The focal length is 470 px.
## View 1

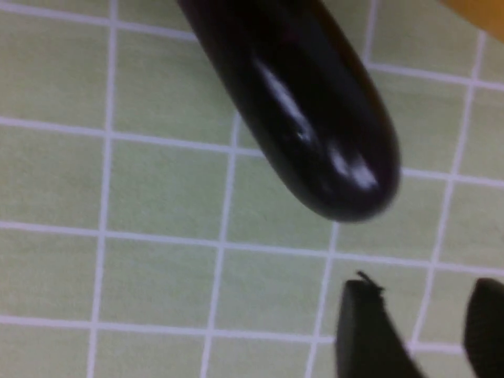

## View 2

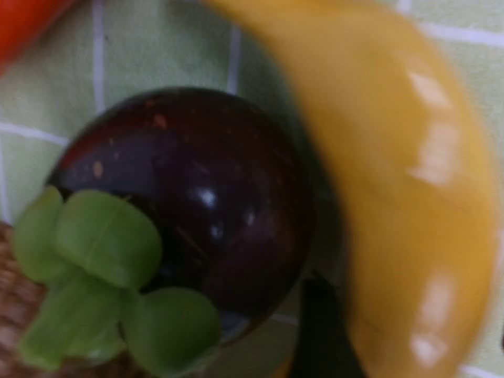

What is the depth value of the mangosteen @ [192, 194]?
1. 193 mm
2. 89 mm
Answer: 2
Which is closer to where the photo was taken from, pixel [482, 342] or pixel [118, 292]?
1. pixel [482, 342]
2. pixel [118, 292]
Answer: 2
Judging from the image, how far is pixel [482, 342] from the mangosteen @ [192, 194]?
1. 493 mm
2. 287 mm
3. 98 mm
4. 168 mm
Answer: 3
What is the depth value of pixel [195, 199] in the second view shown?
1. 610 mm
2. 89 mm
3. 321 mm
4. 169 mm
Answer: 2
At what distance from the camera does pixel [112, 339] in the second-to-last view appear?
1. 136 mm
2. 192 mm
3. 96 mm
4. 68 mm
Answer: 2
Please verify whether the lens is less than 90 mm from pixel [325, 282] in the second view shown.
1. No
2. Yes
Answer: 1
